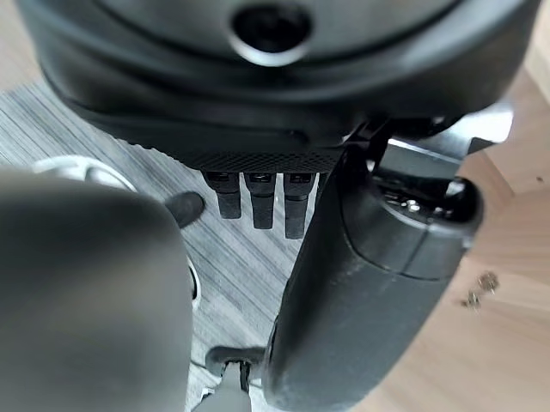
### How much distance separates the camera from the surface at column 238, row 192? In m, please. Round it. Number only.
0.15

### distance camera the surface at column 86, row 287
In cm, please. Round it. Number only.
7

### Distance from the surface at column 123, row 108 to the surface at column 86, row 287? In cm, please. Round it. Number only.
5

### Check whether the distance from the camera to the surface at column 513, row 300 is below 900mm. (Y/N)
Y

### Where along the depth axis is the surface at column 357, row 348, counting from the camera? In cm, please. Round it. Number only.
7

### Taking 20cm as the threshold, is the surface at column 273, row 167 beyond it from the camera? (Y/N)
N

